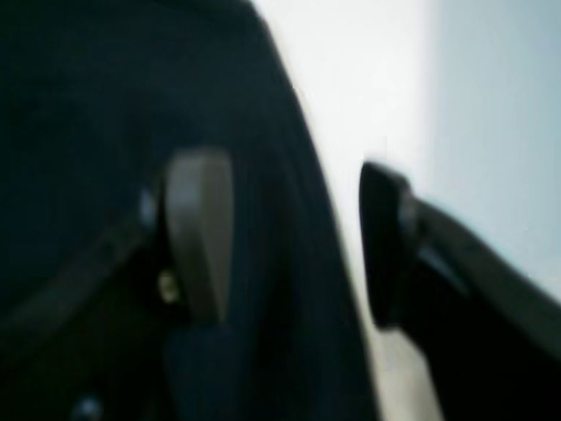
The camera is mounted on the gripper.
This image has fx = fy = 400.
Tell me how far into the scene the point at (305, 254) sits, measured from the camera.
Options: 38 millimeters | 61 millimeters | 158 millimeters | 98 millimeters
158 millimeters

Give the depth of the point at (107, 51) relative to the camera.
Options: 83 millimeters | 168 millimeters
168 millimeters

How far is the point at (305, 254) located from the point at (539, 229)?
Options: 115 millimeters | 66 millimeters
115 millimeters

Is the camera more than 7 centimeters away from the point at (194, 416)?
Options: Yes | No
Yes

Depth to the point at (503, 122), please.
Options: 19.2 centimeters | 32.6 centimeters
19.2 centimeters

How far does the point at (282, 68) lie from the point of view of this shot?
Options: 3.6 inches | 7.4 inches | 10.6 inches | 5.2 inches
7.4 inches

